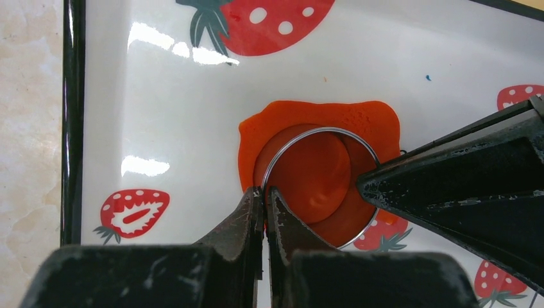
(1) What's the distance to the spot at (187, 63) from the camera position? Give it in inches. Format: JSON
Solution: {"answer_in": 5.9}
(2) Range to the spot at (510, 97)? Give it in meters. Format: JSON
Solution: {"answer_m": 0.195}
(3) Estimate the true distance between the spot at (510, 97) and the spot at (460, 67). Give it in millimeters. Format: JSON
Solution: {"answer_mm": 49}
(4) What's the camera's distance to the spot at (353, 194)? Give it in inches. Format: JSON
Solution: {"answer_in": 6.8}
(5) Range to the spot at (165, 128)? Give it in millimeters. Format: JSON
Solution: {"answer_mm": 154}
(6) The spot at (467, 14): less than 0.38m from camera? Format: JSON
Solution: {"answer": true}
